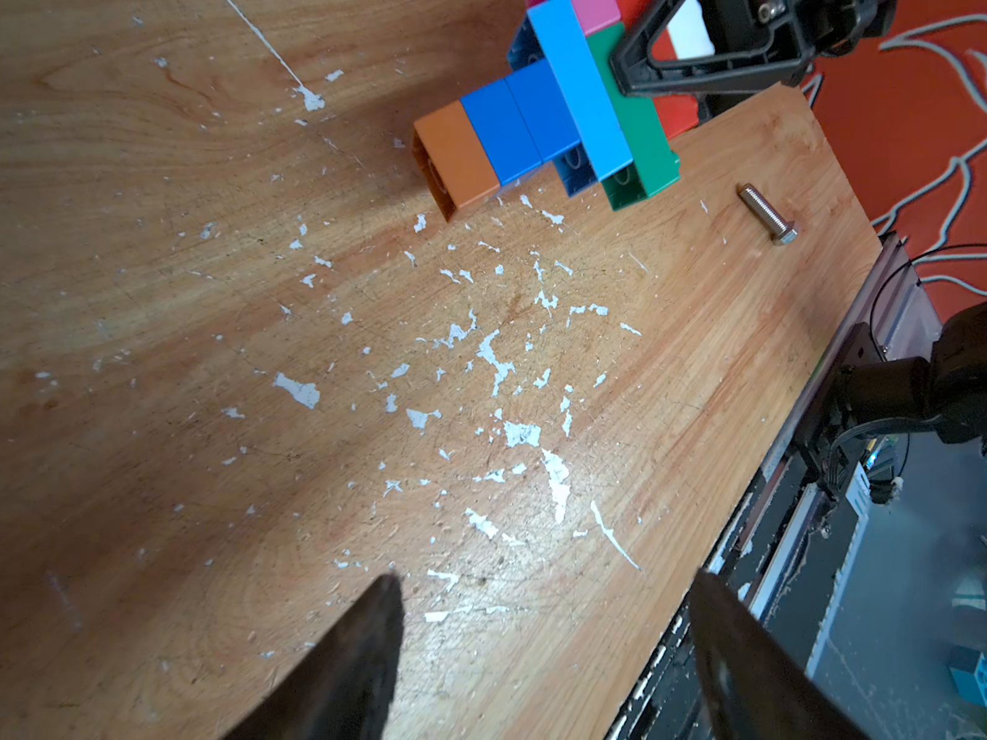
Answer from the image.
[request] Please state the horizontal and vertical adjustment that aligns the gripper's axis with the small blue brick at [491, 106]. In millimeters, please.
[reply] left by 20 millimeters, then up by 97 millimeters
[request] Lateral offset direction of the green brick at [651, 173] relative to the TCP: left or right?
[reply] right
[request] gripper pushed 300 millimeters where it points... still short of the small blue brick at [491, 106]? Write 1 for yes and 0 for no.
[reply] 0
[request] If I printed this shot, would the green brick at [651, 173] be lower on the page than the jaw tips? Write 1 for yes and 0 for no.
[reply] 0
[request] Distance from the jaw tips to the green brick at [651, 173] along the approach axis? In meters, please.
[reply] ~0.149 meters
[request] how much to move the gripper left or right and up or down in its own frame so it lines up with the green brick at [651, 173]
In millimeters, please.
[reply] right by 52 millimeters, then up by 72 millimeters
